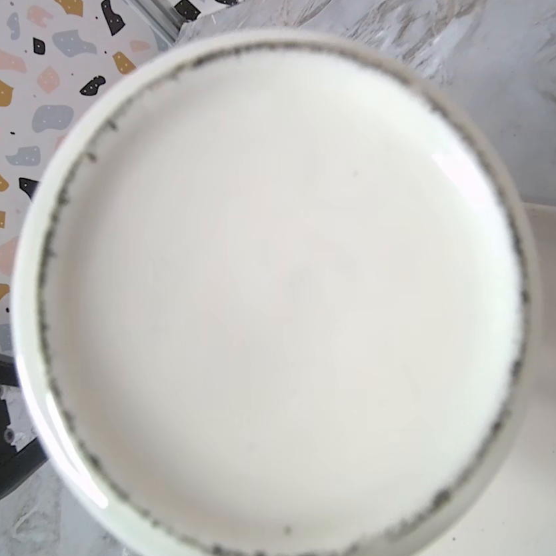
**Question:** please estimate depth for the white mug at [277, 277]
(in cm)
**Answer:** About 6.4 cm from the camera.

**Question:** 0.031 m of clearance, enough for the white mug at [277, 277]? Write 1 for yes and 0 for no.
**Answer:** 0

